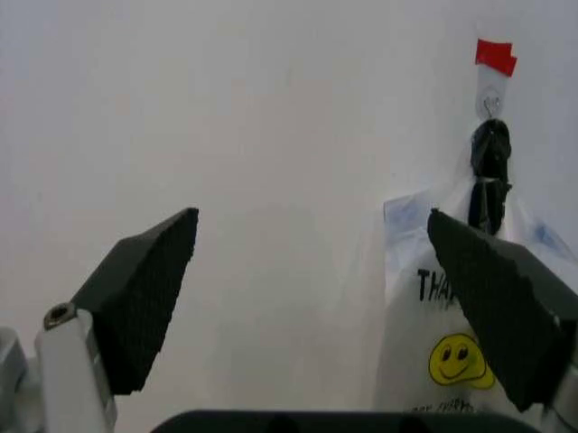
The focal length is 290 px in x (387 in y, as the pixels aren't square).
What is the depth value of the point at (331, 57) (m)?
I'd estimate 0.384 m.
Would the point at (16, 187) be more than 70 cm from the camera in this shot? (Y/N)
N
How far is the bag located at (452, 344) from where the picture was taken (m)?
Close to 0.414 m.
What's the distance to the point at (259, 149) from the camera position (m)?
Looks like 0.392 m.
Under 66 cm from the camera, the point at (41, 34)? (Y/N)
Y
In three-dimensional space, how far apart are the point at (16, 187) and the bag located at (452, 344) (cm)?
Close to 60.9 cm.
